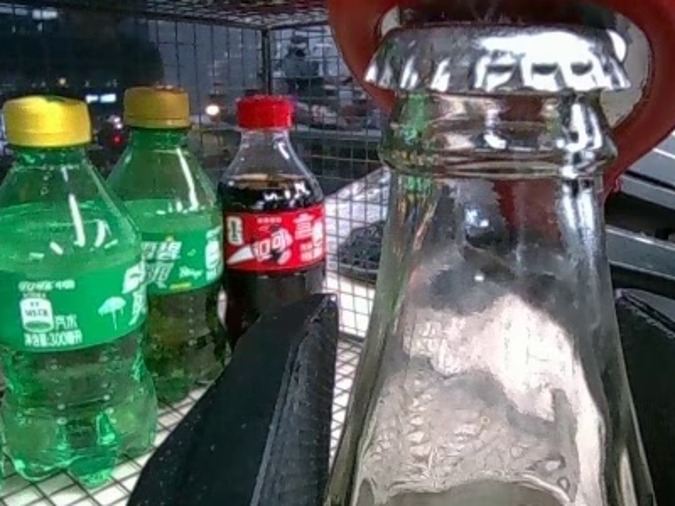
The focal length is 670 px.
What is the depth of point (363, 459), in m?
0.083
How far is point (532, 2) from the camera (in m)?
0.073
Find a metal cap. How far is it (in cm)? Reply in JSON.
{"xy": [441, 58], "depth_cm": 7.4}
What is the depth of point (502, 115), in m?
0.075
